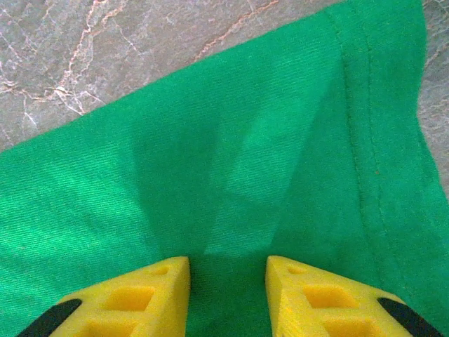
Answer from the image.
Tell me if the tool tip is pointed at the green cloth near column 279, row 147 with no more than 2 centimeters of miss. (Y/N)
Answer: N
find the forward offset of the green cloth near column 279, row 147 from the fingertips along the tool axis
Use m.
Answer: 0.011
